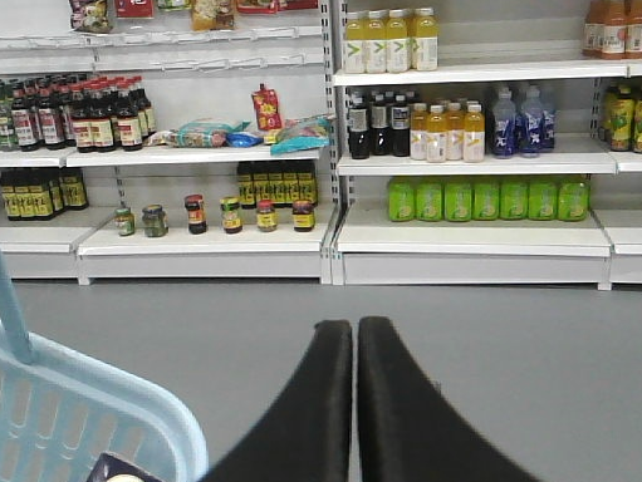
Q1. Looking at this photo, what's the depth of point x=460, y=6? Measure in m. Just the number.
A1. 2.097

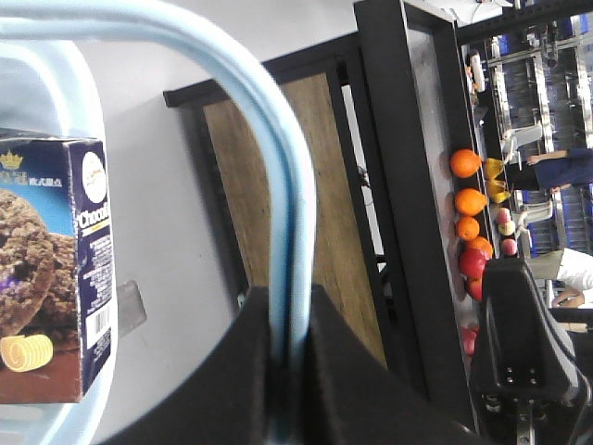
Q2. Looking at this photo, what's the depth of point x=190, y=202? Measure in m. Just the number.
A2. 1.422

